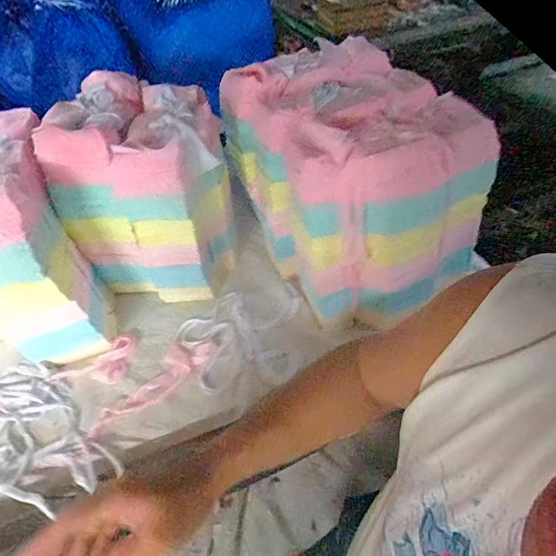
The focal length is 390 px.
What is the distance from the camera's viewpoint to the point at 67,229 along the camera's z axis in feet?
2.188

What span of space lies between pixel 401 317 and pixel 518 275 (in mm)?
401

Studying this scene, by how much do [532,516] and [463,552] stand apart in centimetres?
6.3

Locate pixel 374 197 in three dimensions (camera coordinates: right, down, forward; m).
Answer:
(0.134, -0.111, 0.536)

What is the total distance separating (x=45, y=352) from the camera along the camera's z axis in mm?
671

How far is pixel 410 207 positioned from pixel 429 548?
15.99 inches

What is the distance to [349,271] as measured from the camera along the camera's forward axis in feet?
2.001

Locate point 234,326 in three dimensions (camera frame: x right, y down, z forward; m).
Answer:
(-0.080, 0.089, 0.719)

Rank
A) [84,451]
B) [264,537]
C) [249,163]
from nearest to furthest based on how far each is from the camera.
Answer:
[84,451] → [249,163] → [264,537]

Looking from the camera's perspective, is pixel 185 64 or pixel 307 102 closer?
pixel 307 102

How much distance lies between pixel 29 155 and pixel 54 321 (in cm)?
26.2

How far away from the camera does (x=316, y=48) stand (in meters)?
0.782

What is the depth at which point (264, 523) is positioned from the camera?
4.034ft

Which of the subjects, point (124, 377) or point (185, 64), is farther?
point (185, 64)

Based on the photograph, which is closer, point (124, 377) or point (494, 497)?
point (494, 497)

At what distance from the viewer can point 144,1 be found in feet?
3.355

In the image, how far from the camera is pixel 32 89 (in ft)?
3.575

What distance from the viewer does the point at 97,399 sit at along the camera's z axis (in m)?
0.651

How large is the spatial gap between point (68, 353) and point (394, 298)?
567 millimetres

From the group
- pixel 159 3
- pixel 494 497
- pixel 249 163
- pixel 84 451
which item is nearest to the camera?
pixel 494 497

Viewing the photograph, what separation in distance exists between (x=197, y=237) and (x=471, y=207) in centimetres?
45.7

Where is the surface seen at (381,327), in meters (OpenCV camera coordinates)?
(0.178, 0.084, 0.670)

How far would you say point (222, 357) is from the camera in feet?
2.220
